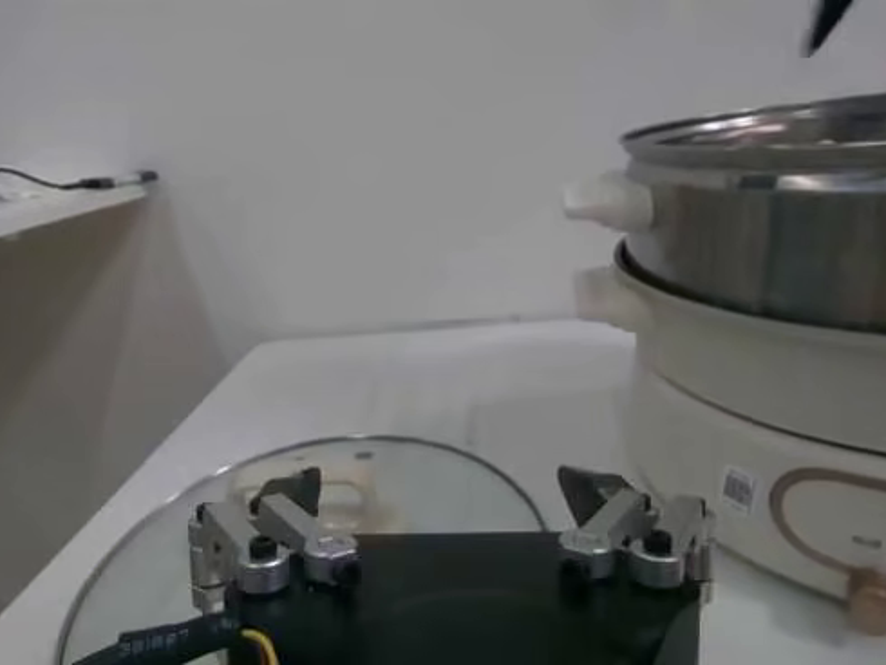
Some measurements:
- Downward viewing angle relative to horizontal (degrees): 21°
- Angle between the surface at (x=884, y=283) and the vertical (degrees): 0°
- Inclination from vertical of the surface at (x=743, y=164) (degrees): 1°
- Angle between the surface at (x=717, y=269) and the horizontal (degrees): 89°
